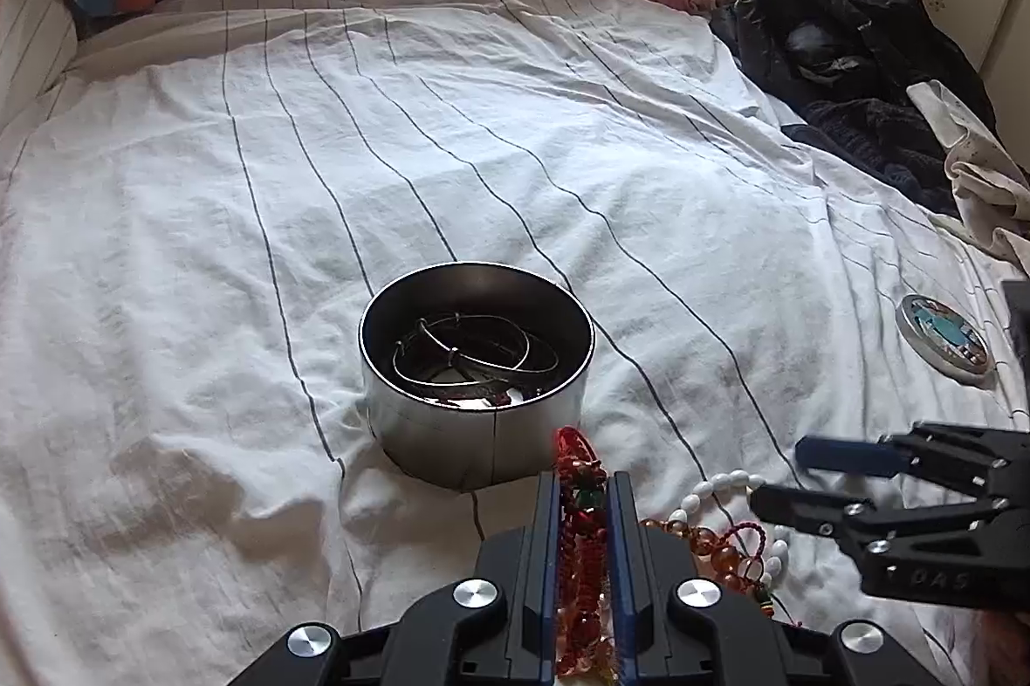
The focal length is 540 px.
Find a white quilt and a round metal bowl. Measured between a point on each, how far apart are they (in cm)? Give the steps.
White quilt: pixel (149, 299), depth ≈ 20.6 cm
Round metal bowl: pixel (459, 449), depth ≈ 19.5 cm
Difference in the image plane ≈ 18.1 cm
Depth difference = 20.6 - 19.5 = 1.1 cm
Distance = sqrt(difference in the image plane^2 + depth difference^2) = sqrt(18.1^2 + 1.1^2) = 18.1 cm
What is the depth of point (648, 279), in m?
0.326
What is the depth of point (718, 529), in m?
0.224
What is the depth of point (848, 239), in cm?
47.8
